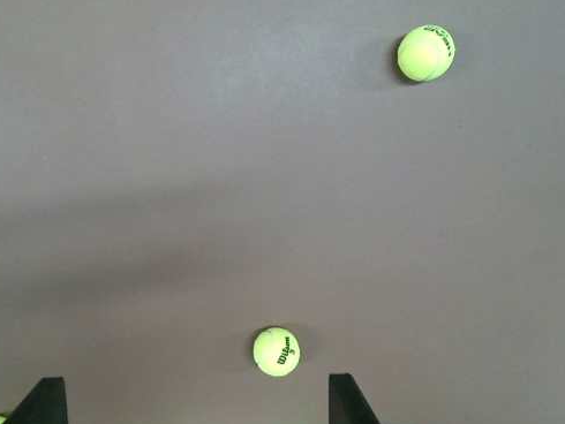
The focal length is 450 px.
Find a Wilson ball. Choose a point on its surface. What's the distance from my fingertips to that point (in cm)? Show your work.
Where the fingertips would meet: pixel (198, 381), depth ≈ 16.4 cm
Wilson ball: pixel (426, 53), depth ≈ 54.0 cm
Forward = object depth - fingertip depth = 54.0 - 16.4 = 37.6 cm
Right of the fingertips ≈ 25.2 cm
Down from the fingertips ≈ -26.2 cm
Total distance = √(forward² + right² + down²) = √(37.6² + 25.2² + (-26.2)²) = 52.3 cm
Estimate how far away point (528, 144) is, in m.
0.621
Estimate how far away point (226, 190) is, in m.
0.633
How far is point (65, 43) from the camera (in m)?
0.586
